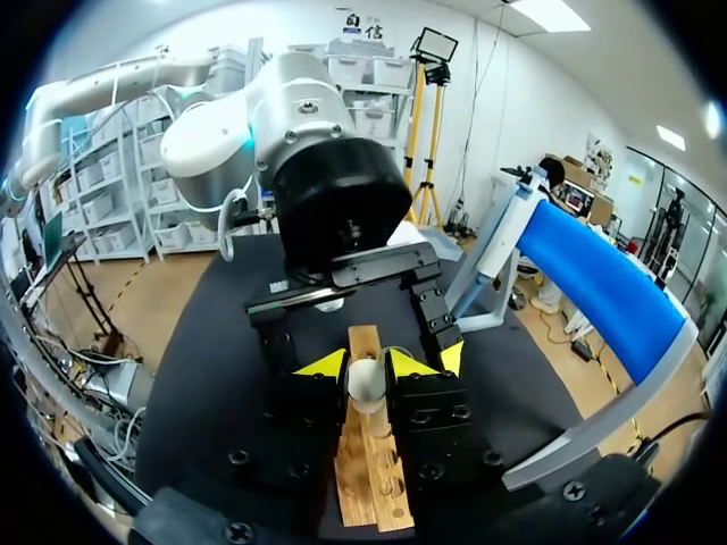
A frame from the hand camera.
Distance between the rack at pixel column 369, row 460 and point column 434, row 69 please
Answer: 219.0 centimetres
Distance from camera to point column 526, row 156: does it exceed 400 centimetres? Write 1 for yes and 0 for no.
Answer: 0
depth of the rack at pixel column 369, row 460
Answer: 15.7 centimetres
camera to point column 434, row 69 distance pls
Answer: 138.7 centimetres
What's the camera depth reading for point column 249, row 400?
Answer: 26.4 centimetres
